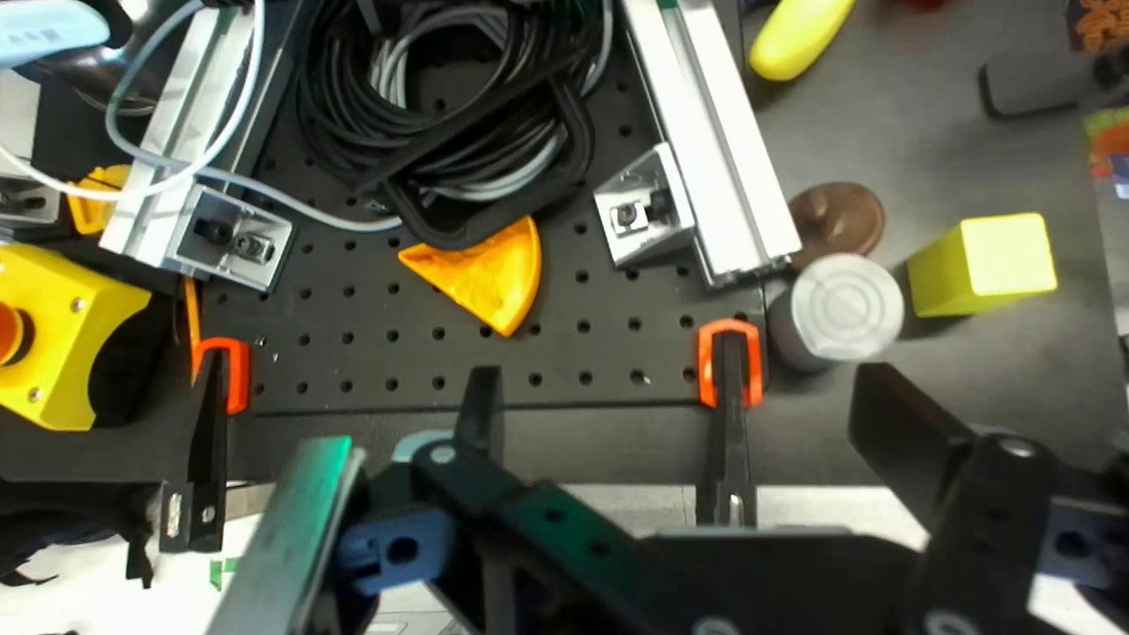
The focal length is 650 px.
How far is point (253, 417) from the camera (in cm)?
34.7
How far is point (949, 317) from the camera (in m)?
0.305
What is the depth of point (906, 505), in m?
0.137
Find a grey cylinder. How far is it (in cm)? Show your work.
Position in the image: (846, 308)
Edge pixels: (823, 257), (846, 362)
Size in pixels = √((846 - 823)² + (362 - 257)²) = 107 px
Actual size ≈ 4.3 cm
Distance from the camera = focal length · actual size / size in pixels = 650 · 4.3 / 107 = 26.1 cm
